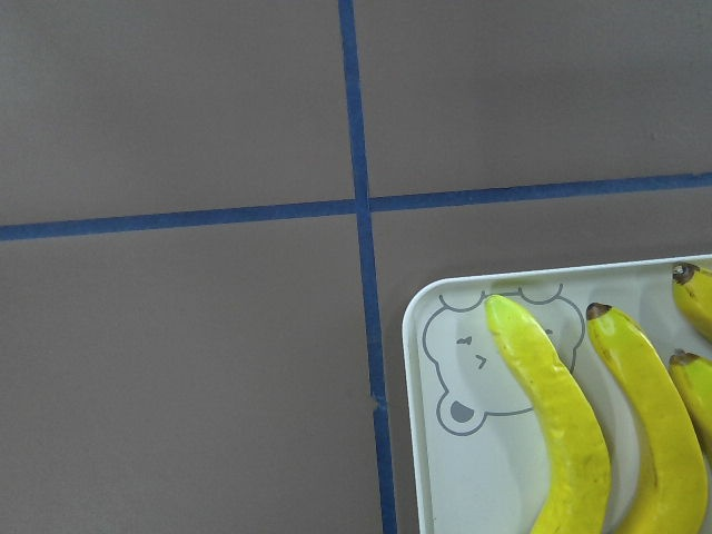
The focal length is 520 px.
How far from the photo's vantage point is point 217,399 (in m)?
0.348

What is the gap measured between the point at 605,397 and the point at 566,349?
0.148 ft

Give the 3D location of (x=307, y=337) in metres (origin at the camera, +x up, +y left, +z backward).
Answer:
(-0.046, 0.033, -0.350)

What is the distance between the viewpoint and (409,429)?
35.5 centimetres

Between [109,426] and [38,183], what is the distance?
0.167 metres

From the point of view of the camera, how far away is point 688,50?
35.6cm

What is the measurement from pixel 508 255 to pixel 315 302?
0.136 m

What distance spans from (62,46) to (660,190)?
413 millimetres

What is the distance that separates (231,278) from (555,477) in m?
0.252

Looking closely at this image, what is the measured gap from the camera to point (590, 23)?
352mm

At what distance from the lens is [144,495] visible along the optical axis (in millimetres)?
347

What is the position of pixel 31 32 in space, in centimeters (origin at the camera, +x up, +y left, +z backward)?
(15.4, 21.0, -33.3)

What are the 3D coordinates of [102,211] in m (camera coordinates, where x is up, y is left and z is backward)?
(0.038, 0.166, -0.339)

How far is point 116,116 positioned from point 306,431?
0.244 meters

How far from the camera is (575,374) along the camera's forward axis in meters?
0.362

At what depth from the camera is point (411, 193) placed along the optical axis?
0.350 m

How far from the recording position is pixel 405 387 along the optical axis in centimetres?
35.4

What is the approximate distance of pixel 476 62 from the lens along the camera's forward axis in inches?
13.73
